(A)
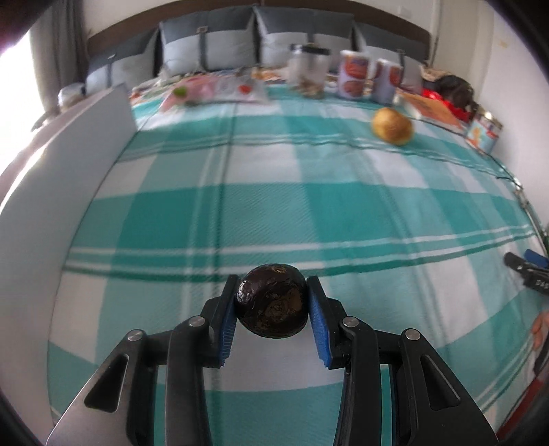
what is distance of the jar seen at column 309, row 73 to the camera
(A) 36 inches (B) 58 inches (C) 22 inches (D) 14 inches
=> (D) 14 inches
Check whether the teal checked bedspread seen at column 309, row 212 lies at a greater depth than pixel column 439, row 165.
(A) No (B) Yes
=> (A) No
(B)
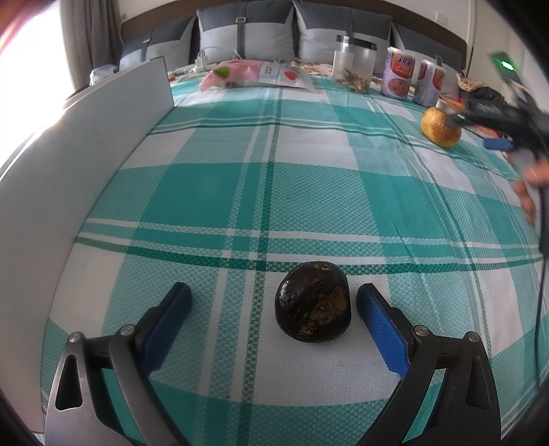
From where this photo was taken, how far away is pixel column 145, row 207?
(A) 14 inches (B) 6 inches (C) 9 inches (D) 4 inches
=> (B) 6 inches
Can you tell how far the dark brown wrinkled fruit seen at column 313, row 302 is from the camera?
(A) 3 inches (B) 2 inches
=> (A) 3 inches
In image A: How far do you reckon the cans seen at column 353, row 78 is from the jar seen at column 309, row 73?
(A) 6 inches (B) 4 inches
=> (B) 4 inches
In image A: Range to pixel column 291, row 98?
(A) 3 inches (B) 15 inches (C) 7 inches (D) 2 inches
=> (B) 15 inches
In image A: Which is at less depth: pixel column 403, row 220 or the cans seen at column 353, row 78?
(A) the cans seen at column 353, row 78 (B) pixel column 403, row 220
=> (B) pixel column 403, row 220
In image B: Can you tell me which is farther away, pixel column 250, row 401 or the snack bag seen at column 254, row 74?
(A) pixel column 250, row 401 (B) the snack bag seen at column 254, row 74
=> (B) the snack bag seen at column 254, row 74
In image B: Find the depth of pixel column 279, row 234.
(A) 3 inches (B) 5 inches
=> (B) 5 inches
